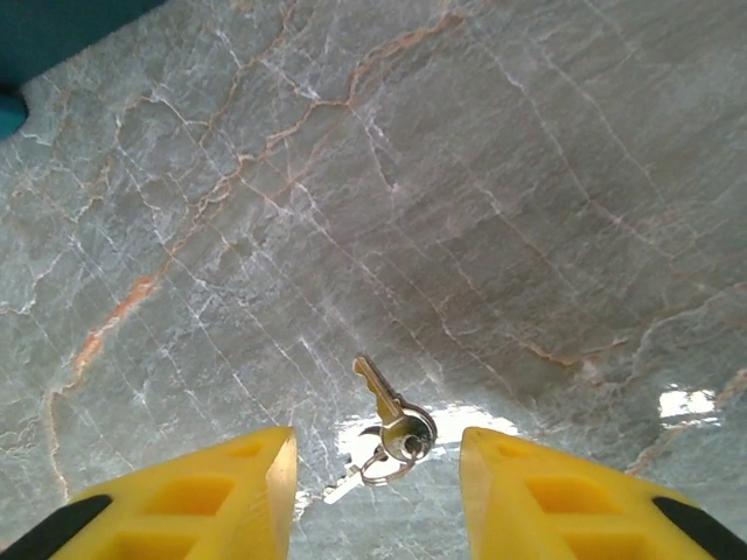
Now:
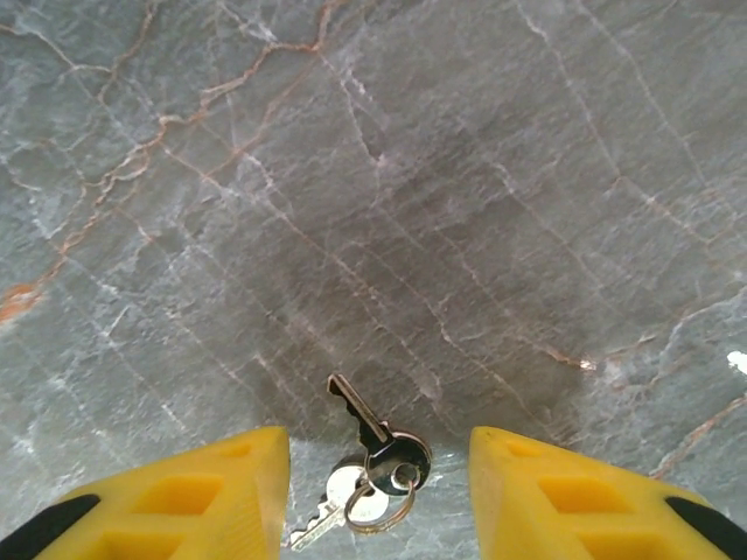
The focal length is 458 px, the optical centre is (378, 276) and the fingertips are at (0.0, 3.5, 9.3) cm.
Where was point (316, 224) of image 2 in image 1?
[347, 237]
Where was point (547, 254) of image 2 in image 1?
[529, 265]
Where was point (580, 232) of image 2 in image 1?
[557, 247]
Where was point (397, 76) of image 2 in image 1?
[407, 122]
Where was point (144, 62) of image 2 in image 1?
[229, 117]
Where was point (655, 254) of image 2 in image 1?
[624, 267]
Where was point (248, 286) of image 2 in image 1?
[296, 283]
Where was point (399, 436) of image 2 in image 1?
[407, 413]
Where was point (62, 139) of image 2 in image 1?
[175, 173]
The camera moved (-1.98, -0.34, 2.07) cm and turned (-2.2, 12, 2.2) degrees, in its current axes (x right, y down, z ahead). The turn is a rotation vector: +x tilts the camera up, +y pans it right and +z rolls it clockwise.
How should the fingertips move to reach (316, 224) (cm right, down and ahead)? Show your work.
Same point in image 1: (347, 237)
Lens distortion: small
Corrected for the turn = (347, 237) rotated by (2.2, -12, -2.2) degrees = (246, 221)
Parallax in x = 246 - 316 = -70 px
Pixels from centre = 246 - 378 = -132 px
Depth = (focal length · move right - pixels from centre · move ahead) / parallax = (458 · (-1.98) - (-132) · 2.07) / (-70) = (-906.84 - (-273.24)) / (-70) = -633.6 / (-70) = 9.1 cm
Right of the camera = (x - centre x) · depth / focal length = (316 - 378) · 9.1 / 458 = -1.2 cm
Down from the camera = (y - centre y) · depth / focal length = (224 - 276) · 9.1 / 458 = -1.0 cm
From the fingertips = (right, down, depth) - fingertips = (-1.2, -1.0, 9.1) - (0.0, 3.5, 9.3) = (-1.2, -4.5, -0.2) cm
Would the fingertips close on that exact spot? no
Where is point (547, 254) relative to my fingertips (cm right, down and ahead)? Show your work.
Same point in image 1: (529, 265)
Lens distortion: small
Corrected for the turn = (529, 265) rotated by (2.2, -12, -2.2) degrees = (427, 244)
Parallax in x = 427 - 547 = -120 px
Pixels from centre = 427 - 378 = 49 px
Depth = (focal length · move right - pixels from centre · move ahead) / parallax = (458 · (-1.98) - 49 · 2.07) / (-120) = (-906.84 - 101.43) / (-120) = -1008.27 / (-120) = 8.4 cm
Right of the camera = (x - centre x) · depth / focal length = (547 - 378) · 8.4 / 458 = 3.1 cm
Down from the camera = (y - centre y) · depth / focal length = (254 - 276) · 8.4 / 458 = -0.4 cm
From the fingertips = (right, down, depth) - fingertips = (3.1, -0.4, 8.4) - (0.0, 3.5, 9.3) = (3.1, -3.9, -0.9) cm
Would the fingertips close on that exact spot? no
